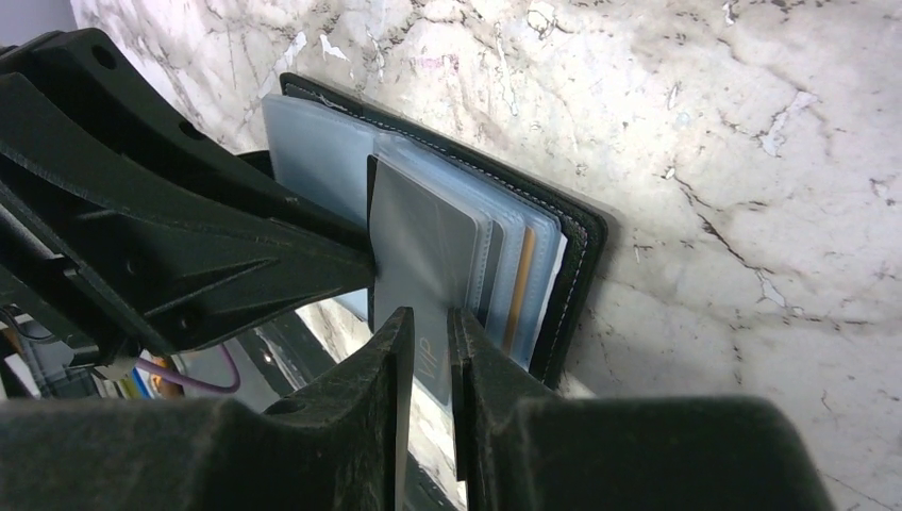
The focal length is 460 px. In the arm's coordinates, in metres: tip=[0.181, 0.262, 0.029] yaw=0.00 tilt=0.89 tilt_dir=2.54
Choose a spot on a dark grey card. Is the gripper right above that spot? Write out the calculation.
Dark grey card: at (423, 233)
Spot straight below the gripper: (476, 293)
Offset right in the picture ≈ -0.010 m
Offset up in the picture ≈ 0.024 m
Picture right, in the arm's axes = (cos(yaw), sin(yaw)) = (cos(0.00), sin(0.00)) = (1.000, 0.000)
Picture up, in the arm's axes = (-sin(yaw), cos(yaw)) = (0.000, 1.000)
Move = offset right × picture right + offset up × picture up = -0.010 × (1.000, 0.000) + 0.024 × (0.000, 1.000) = (-0.010, 0.024) m
Goal = tip + move = (0.181, 0.262) + (-0.010, 0.024) = (0.171, 0.286) m
Distance to move = √((-0.010)² + 0.024²) = 0.026 m
Lined up (within 0.02 m)? 0.026 ≥ 0.02, so no
